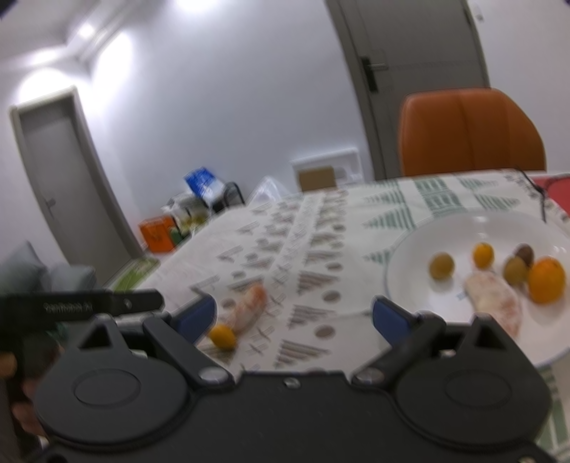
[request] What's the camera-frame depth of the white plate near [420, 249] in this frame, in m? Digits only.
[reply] 0.25
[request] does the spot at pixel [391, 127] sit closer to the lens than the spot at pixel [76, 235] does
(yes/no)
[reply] Yes.
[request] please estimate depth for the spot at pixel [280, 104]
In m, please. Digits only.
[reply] 1.59
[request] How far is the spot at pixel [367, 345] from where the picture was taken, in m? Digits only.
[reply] 0.20
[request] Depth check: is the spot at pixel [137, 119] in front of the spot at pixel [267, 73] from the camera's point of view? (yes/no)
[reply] No.
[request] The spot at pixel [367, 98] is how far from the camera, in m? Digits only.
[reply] 1.41
